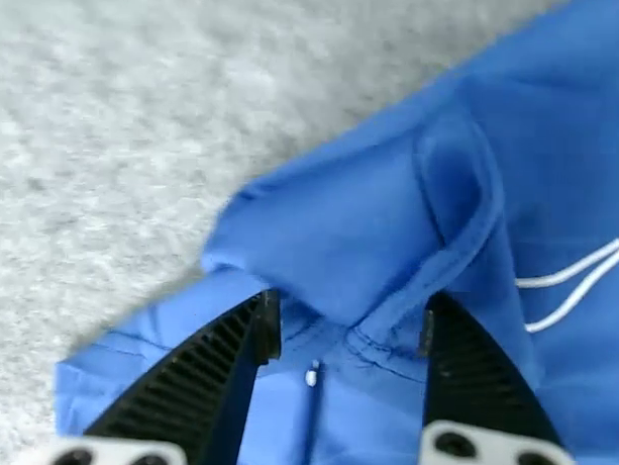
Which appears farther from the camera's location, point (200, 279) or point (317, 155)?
point (200, 279)

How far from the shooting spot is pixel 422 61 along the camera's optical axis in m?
0.122

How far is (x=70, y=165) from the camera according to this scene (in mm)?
133

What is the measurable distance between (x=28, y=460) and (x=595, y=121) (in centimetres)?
14.2

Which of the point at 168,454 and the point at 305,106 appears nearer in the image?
the point at 168,454

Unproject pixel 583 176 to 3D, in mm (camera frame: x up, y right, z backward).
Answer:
(15, 75, -128)

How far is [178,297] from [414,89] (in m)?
0.099

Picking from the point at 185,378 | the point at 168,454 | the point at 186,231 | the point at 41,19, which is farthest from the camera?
the point at 186,231

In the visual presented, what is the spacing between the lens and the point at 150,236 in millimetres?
145

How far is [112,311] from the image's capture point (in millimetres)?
162

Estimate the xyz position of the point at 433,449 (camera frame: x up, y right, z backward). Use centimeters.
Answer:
(-3.4, 2.0, -7.4)

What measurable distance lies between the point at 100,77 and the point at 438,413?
4.50 inches

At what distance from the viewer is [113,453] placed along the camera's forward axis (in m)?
0.072

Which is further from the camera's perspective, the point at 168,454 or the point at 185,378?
the point at 185,378

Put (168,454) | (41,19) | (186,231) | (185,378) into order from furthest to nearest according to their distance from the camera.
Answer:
(186,231)
(41,19)
(185,378)
(168,454)

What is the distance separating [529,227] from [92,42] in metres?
0.130

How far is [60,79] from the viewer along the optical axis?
121mm

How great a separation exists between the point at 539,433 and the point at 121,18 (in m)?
0.128

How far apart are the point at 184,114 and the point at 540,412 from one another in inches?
4.29

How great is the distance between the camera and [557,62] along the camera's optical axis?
11.2 cm

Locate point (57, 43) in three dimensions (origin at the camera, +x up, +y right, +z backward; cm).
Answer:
(4.9, -6.5, -11.7)

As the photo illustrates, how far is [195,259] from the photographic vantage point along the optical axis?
150 mm

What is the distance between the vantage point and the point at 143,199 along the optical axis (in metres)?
0.139
